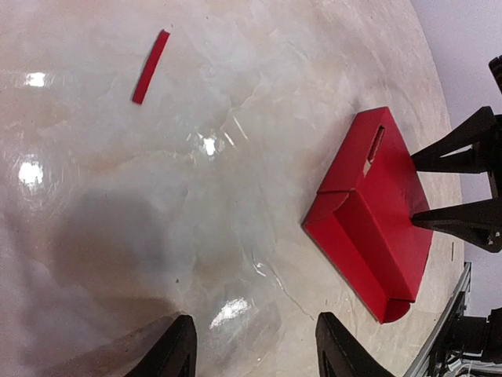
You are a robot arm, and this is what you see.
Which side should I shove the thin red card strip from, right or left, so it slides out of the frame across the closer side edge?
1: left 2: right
2
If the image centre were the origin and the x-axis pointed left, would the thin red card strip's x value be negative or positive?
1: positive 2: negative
1
